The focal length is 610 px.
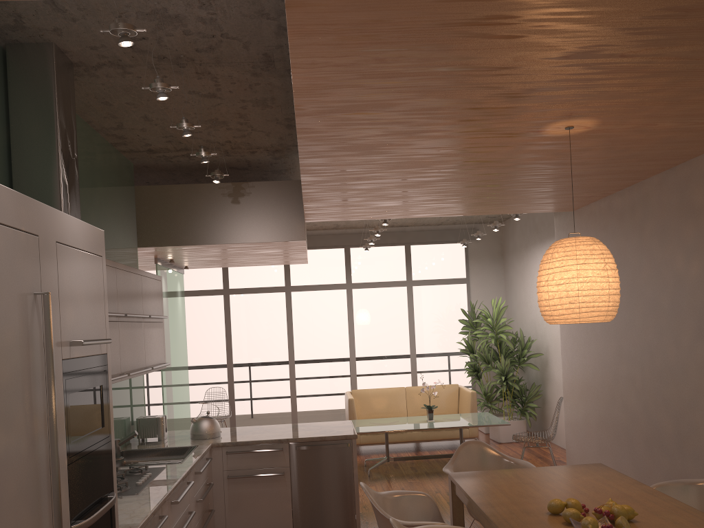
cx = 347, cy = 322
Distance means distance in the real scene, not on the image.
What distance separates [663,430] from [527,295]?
490cm

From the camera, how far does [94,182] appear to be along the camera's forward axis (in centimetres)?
458

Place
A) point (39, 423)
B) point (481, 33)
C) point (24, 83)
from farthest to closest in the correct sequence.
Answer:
point (24, 83) > point (481, 33) > point (39, 423)

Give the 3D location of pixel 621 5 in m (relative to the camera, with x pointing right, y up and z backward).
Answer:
(0.88, 1.02, -1.95)

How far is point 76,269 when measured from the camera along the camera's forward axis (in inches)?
91.3

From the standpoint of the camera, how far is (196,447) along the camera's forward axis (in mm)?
4776

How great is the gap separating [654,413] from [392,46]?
3689 millimetres

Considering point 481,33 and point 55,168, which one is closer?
point 481,33

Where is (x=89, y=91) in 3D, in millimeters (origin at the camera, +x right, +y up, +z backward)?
(-1659, 1493, -3907)

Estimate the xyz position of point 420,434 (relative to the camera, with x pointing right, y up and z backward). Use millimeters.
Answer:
(1000, -1529, -8341)

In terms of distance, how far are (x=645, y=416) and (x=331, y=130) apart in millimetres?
3400

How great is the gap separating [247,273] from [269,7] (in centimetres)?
722

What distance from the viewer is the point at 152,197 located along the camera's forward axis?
222 inches

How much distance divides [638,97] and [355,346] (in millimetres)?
7604

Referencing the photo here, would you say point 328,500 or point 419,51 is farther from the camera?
point 328,500

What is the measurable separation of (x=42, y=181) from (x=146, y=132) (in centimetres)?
170

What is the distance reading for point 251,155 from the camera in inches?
218

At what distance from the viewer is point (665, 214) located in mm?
4340

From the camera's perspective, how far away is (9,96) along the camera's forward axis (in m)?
3.23

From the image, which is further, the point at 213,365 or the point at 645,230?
the point at 213,365

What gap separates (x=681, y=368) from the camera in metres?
4.24

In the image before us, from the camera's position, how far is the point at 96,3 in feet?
9.47

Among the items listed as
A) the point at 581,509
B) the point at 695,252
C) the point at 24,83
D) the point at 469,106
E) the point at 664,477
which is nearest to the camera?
the point at 469,106
